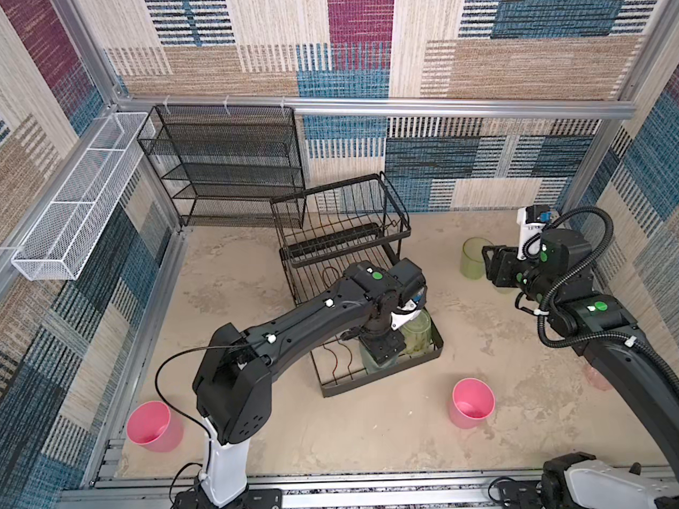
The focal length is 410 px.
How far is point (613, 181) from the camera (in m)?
1.050
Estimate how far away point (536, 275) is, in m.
0.647
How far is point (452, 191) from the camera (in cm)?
122.3
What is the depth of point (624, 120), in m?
0.998
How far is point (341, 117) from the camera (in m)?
1.024
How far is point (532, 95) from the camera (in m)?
0.985
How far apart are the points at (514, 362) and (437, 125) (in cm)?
61.5
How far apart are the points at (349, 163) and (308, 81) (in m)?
0.264
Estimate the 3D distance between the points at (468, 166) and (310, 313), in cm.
80.1
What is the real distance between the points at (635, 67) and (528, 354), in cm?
69.4
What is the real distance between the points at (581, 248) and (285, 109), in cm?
68.5
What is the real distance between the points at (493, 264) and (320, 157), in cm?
60.2
